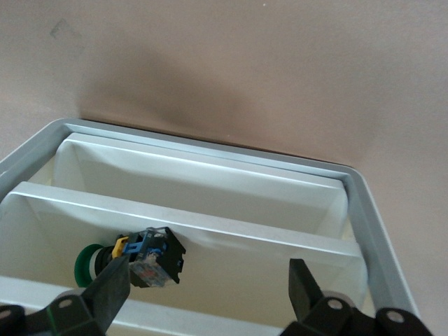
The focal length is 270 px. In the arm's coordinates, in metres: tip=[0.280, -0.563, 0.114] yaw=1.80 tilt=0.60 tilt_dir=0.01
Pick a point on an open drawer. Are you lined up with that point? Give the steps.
Open drawer: at (210, 150)
Where the gripper would land if it went straight down: (217, 233)
Gap right in the image: about -0.019 m
Gap up in the image: about 0.015 m
Image right, in the arm's axes = (cos(yaw), sin(yaw)) = (cos(1.80), sin(1.80)) = (-0.227, 0.974)
Image up, in the arm's axes = (-sin(yaw), cos(yaw)) = (-0.974, -0.227)
Move = gap right * image right + gap up * image up = -0.019 * (-0.227, 0.974) + 0.015 * (-0.974, -0.227) = (-0.010, -0.022) m
Goal = tip + move = (0.280, -0.563) + (-0.010, -0.022) = (0.270, -0.585) m
Distance to move = sqrt((-0.010)^2 + (-0.022)^2) = 0.024 m
Lined up (within 0.02 m)? 0.024 >= 0.02, so no
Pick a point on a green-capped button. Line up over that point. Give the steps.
Green-capped button: at (140, 255)
Where the gripper would land if it went straight down: (217, 233)
Gap right in the image: about -0.054 m
Gap up in the image: about -0.014 m
Image right, in the arm's axes = (cos(yaw), sin(yaw)) = (cos(1.80), sin(1.80)) = (-0.227, 0.974)
Image up, in the arm's axes = (-sin(yaw), cos(yaw)) = (-0.974, -0.227)
Move = gap right * image right + gap up * image up = -0.054 * (-0.227, 0.974) + (-0.014) * (-0.974, -0.227) = (0.026, -0.049) m
Goal = tip + move = (0.280, -0.563) + (0.026, -0.049) = (0.306, -0.612) m
Distance to move = sqrt(0.026^2 + (-0.049)^2) = 0.055 m
Already lined up (within 0.02 m)? 0.055 >= 0.02, so no
